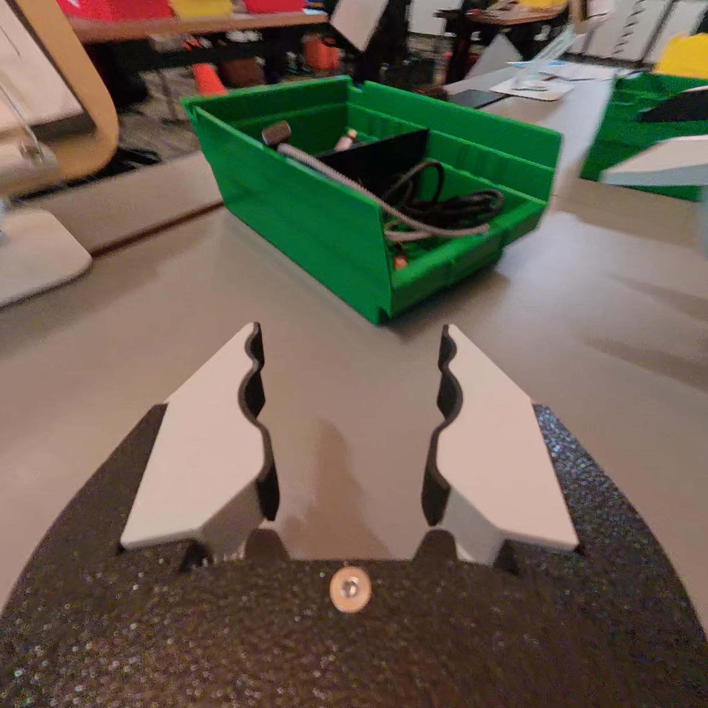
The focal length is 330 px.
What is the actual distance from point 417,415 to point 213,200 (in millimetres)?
368

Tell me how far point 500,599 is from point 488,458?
3.1cm

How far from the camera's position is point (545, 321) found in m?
0.279

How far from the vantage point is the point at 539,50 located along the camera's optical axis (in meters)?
3.676

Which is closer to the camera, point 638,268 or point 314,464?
point 314,464

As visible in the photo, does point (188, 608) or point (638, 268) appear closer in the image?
point (188, 608)

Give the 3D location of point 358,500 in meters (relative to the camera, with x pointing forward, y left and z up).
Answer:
(0.179, -0.003, -0.079)

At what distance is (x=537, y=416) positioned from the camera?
86mm

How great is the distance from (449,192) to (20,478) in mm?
425

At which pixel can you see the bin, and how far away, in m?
(300, 220), 0.267 m

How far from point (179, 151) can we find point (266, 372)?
3.015 meters

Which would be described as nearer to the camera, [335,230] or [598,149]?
[335,230]

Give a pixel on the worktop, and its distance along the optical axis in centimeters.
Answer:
(580, 392), 23.0 centimeters

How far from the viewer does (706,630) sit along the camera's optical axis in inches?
5.66

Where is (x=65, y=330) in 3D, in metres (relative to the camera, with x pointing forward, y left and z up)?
(0.261, 0.224, 0.019)

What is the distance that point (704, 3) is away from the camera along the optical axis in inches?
137.83

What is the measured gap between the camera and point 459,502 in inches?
2.63

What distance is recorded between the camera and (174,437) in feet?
0.262

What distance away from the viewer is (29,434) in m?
0.202
